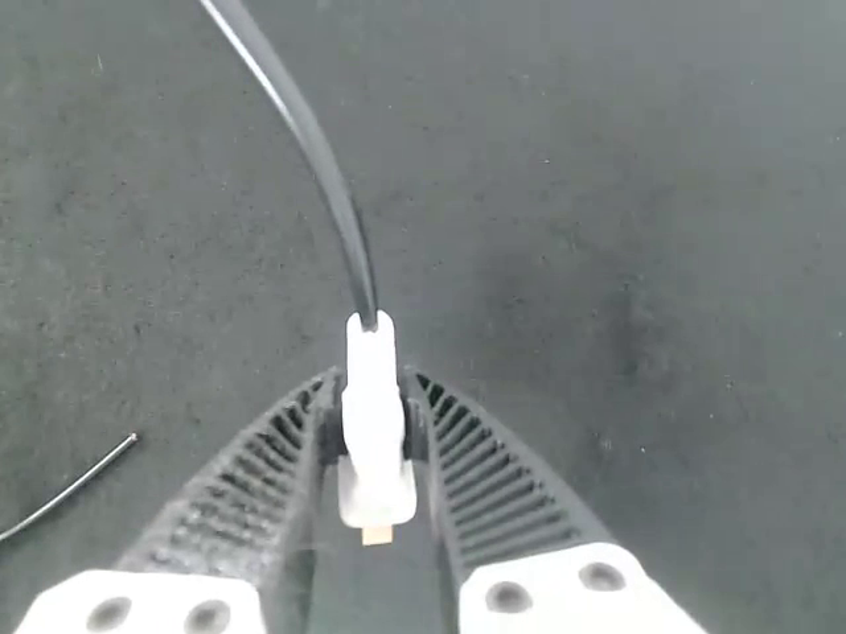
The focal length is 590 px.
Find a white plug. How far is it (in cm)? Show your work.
Pixel: (377, 492)
Endpoints: (377, 328), (377, 526)
Apparent size = 526 − 328 = 198 px
True size ≈ 4.2 cm
Distance from the camera = focal length × true size ÷ apparent size = 590 × 4.2 ÷ 198 = 12.5 cm
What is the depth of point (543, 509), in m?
0.09
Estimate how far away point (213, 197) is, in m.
0.23
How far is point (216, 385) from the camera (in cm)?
21.5
